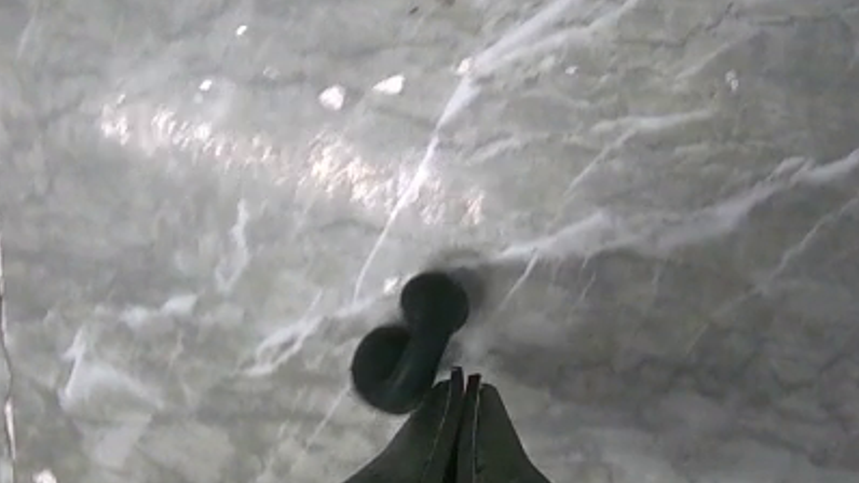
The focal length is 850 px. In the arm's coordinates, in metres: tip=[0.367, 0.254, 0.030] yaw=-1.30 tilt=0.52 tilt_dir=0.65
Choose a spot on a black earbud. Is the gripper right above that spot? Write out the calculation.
Black earbud: at (400, 356)
Going straight down, the gripper lands at: (484, 364)
Gap right in the image ≈ -0.016 m
Gap up in the image ≈ 0.003 m
Image right, in the arm's axes = (cos(yaw), sin(yaw)) = (cos(-1.30), sin(-1.30)) = (0.267, -0.964)
Image up, in the arm's axes = (-sin(yaw), cos(yaw)) = (0.964, 0.267)
Move = gap right × image right + gap up × image up = -0.016 × (0.267, -0.964) + 0.003 × (0.964, 0.267) = (-0.001, 0.016) m
New position = tip + move = (0.367, 0.254) + (-0.001, 0.016) = (0.366, 0.270) m
Distance to move = √((-0.001)² + 0.016²) = 0.016 m
Lined up (within 0.02 m)? 0.016 < 0.02, so yes
